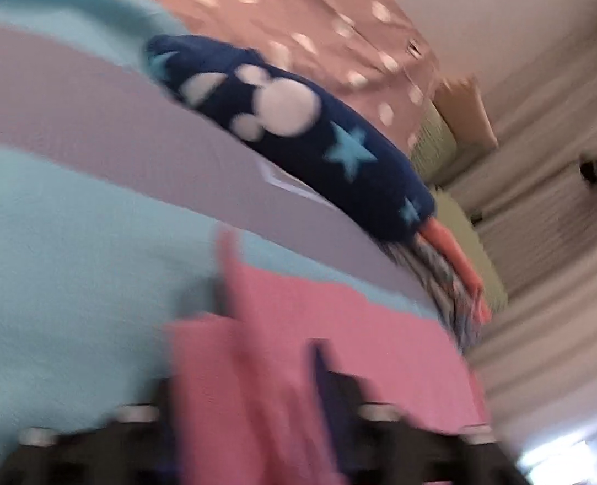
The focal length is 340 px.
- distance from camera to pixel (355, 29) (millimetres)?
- 839 millimetres
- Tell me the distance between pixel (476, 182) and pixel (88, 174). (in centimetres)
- 160.2 centimetres
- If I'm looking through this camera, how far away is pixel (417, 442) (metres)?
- 0.067 metres
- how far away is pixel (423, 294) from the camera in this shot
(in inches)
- 16.5 inches
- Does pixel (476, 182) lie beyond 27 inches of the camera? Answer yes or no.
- Yes
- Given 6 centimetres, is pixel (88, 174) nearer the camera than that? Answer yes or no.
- No
